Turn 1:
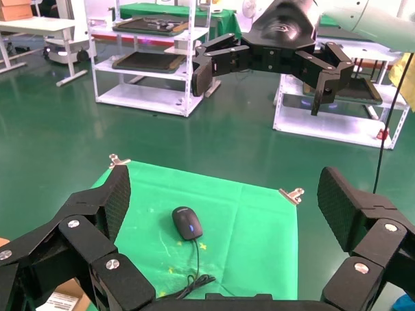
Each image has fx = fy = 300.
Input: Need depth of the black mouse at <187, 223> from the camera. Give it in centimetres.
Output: 73.0
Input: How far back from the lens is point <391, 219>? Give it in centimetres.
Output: 10.7
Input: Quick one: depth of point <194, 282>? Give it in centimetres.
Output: 62.1
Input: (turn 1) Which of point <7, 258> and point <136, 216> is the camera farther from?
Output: point <136, 216>
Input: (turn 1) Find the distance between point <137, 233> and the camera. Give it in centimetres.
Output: 72.6
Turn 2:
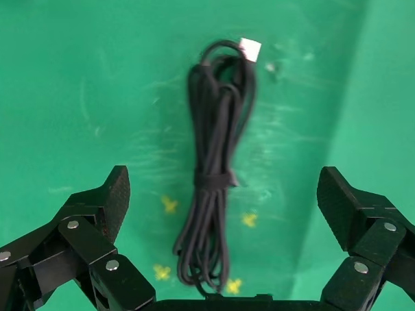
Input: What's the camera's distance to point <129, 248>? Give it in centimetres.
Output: 23.6
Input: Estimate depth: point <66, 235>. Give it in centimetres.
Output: 10.0
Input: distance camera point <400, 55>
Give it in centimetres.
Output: 20.4
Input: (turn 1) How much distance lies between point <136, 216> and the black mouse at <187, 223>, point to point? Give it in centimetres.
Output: 14.5
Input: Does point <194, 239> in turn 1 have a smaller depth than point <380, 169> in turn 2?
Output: No
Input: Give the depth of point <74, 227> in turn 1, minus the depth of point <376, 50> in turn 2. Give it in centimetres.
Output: -10.1
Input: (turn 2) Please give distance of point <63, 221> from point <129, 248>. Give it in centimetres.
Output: 13.9
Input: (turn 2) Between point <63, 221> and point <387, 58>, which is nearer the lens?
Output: point <63, 221>
